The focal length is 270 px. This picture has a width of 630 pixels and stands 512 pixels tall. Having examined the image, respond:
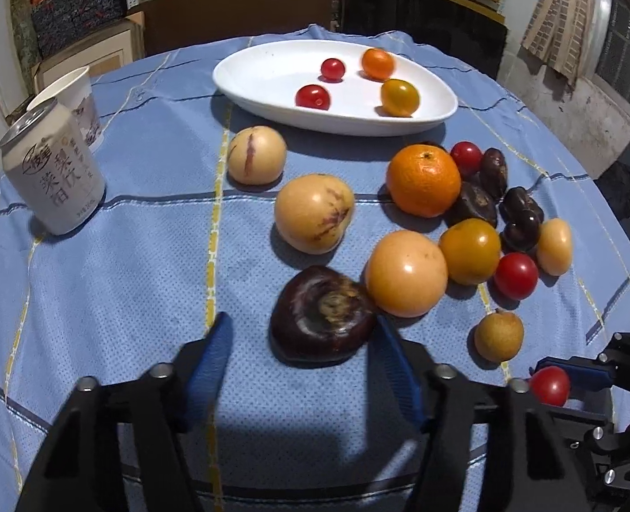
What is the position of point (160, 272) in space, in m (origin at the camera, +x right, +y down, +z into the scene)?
(-0.085, 0.010, 0.132)

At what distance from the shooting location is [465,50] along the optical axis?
0.943m

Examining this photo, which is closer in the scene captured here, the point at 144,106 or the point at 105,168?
the point at 105,168

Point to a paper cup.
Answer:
(77, 92)

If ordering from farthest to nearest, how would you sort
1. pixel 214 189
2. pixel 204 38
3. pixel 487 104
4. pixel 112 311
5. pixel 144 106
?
pixel 204 38, pixel 487 104, pixel 144 106, pixel 214 189, pixel 112 311

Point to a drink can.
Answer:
(53, 172)

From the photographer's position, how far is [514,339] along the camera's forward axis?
0.345ft

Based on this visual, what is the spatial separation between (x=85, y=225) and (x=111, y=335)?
3.71 inches

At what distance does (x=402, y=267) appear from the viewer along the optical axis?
0.381 ft

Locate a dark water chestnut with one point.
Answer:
(322, 315)

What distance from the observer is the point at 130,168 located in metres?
0.175

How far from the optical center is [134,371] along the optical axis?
0.102 meters

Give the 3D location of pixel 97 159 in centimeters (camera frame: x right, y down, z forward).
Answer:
(-20.3, -9.0, 18.2)

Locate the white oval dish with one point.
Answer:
(263, 92)

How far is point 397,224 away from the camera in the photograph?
16.4 centimetres

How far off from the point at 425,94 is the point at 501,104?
159 millimetres

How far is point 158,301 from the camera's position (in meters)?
0.124

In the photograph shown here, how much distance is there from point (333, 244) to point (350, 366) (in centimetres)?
5.8

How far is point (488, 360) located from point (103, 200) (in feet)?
0.911

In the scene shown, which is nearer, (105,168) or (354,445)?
(354,445)

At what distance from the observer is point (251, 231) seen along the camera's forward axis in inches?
5.96
